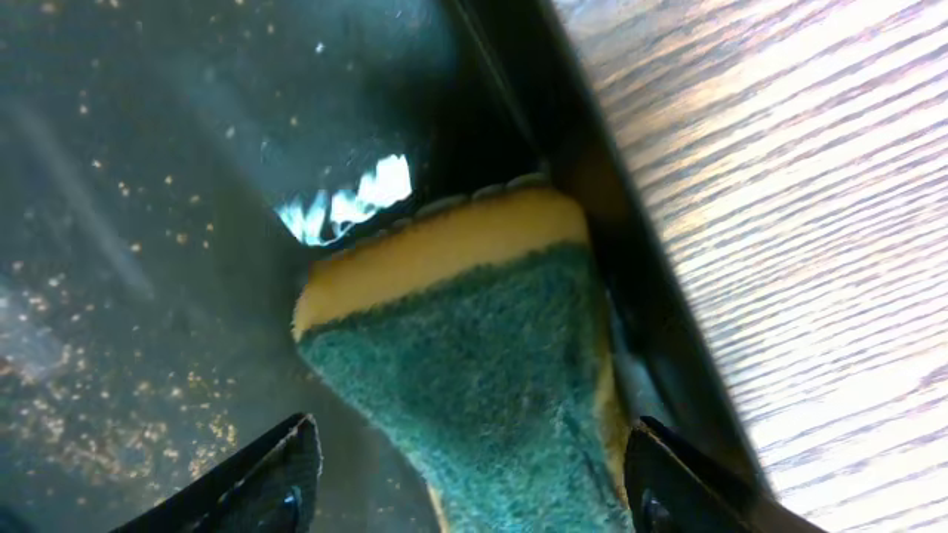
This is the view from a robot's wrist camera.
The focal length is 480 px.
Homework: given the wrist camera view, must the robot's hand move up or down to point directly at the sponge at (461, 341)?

up

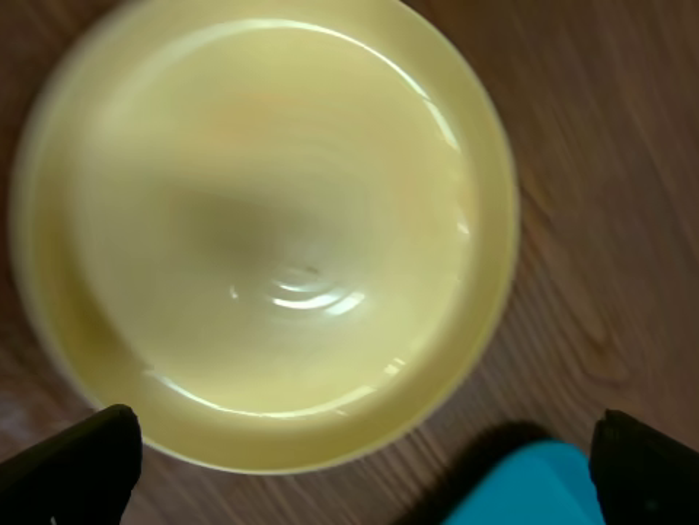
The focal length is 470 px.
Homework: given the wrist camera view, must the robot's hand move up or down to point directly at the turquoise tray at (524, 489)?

down

